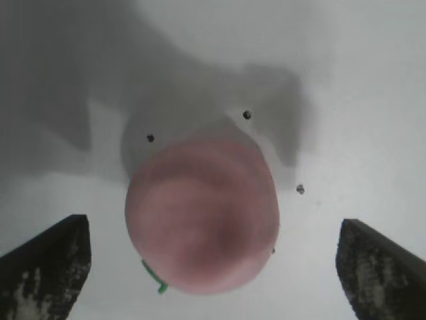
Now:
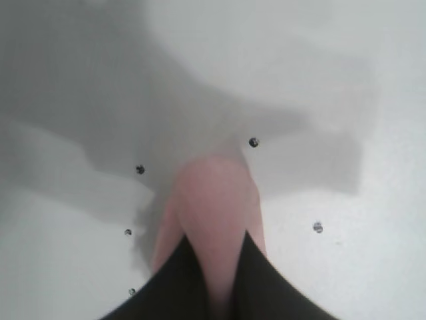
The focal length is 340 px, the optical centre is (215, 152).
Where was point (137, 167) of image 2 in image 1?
[148, 136]
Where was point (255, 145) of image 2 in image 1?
[248, 117]
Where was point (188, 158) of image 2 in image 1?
[191, 128]
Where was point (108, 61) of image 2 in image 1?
[126, 45]
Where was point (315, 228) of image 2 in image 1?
[298, 189]
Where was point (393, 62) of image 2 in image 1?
[363, 48]
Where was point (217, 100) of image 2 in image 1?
[217, 79]
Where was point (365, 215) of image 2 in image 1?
[340, 178]
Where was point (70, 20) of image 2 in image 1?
[94, 9]
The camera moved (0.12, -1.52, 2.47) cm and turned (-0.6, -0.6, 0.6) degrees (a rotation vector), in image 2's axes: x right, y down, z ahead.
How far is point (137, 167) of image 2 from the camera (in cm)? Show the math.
In image 1: (148, 136)
Lens distortion: small
Without the rotation = (148, 136) rotated by (0.6, 0.6, -0.6) degrees = (151, 133)
Shift in y = 133 - 167 = -34 px
Pixels from centre = 133 - 152 = -19 px
Depth = (focal length * move down - pixels from centre * move ahead) / shift = (340 * (-1.52) - (-19) * 2.47) / (-34) = (-516.8 - (-46.93)) / (-34) = -469.87 / (-34) = 13.8 cm
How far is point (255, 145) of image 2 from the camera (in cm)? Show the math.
In image 1: (248, 117)
Lens distortion: small
Without the rotation = (248, 117) rotated by (0.6, 0.6, -0.6) degrees = (251, 113)
Shift in y = 113 - 145 = -32 px
Pixels from centre = 113 - 152 = -39 px
Depth = (focal length * move down - pixels from centre * move ahead) / shift = (340 * (-1.52) - (-39) * 2.47) / (-32) = (-516.8 - (-96.33)) / (-32) = -420.47 / (-32) = 13.1 cm
